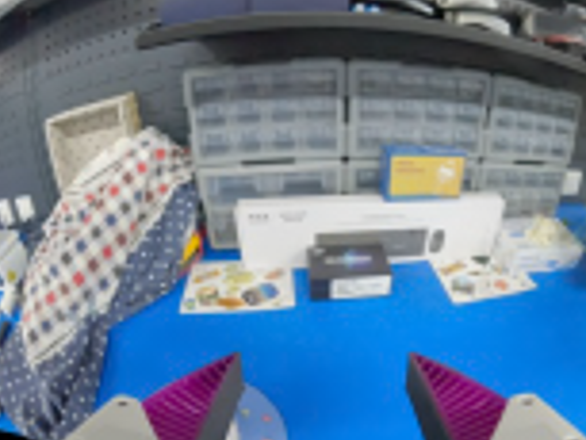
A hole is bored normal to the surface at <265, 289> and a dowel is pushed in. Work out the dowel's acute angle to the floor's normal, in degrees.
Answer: Around 1°
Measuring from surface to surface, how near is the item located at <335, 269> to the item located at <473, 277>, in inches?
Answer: Around 4.7 inches
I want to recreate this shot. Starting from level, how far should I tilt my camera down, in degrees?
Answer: Around 30°
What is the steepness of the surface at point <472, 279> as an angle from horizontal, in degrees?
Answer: Around 1°
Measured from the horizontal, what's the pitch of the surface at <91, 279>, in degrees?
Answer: Around 81°
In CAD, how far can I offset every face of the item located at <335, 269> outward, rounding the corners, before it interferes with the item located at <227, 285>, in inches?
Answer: Around 1.3 inches
